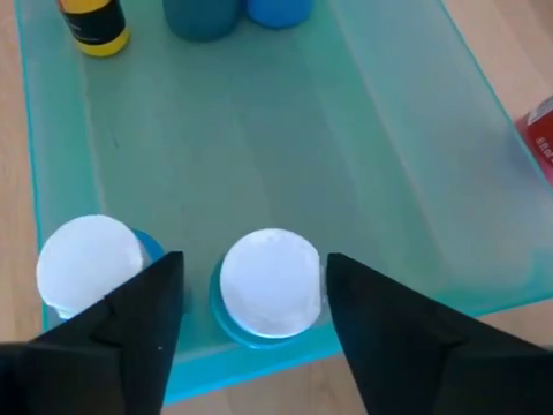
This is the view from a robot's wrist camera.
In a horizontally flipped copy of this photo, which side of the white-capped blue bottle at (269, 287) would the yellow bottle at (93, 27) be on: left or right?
right
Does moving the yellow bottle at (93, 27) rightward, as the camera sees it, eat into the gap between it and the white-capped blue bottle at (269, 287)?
yes
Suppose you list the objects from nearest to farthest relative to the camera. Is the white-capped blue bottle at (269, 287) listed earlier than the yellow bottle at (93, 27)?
yes
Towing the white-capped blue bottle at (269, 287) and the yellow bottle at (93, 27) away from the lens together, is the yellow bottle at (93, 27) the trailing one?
no
